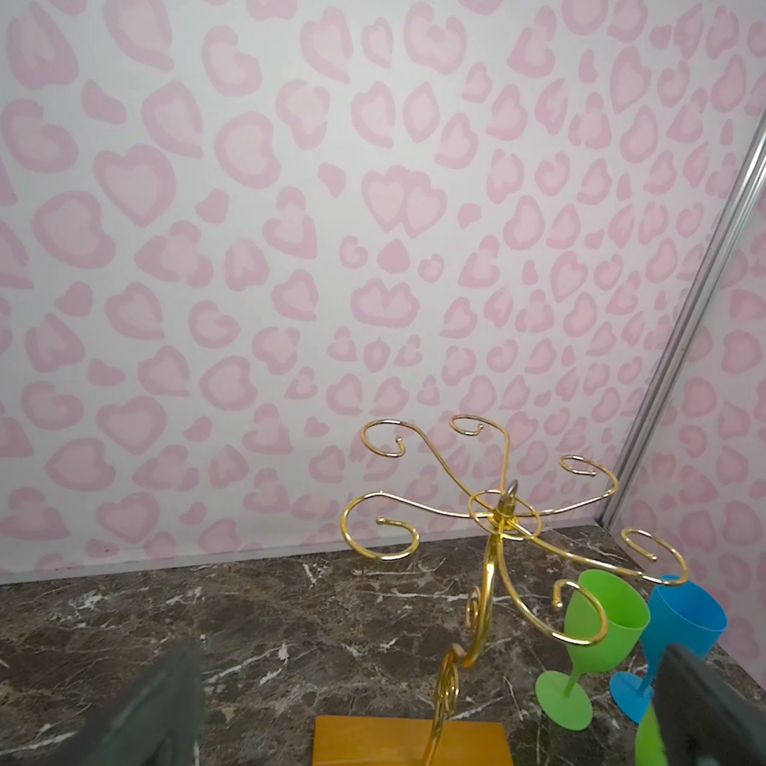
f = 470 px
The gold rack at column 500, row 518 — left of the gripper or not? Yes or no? no
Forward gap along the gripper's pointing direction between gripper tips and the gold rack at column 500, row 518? 21.7 centimeters from the fingertips.
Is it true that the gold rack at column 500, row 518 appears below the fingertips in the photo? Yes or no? No.
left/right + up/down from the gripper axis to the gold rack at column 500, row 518 It's 6.1 centimeters to the right and 14.5 centimeters down in the gripper's frame.
